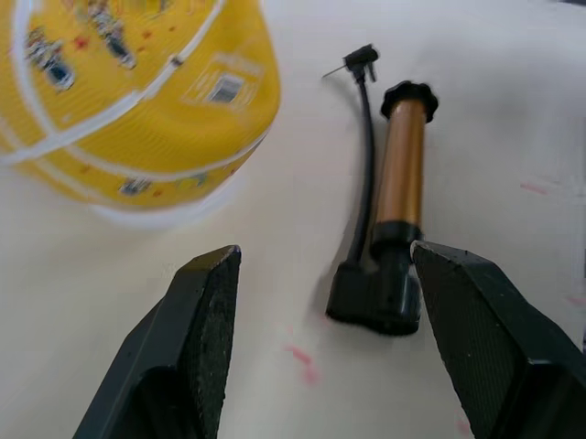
[request] Depth of the black fitting at (406, 91) from the viewer? (in inches)
[reply] 11.0 in
[request] Do you know how wide the barcode sticker at (226, 89) is? (in inches)
[reply] 0.4 in
[request] What is the distance between the camera and the barcode sticker at (226, 89)? (in inches)
[reply] 7.1 in
[request] distance from camera to the thin black hose at (354, 253)? (in inches)
[reply] 8.3 in
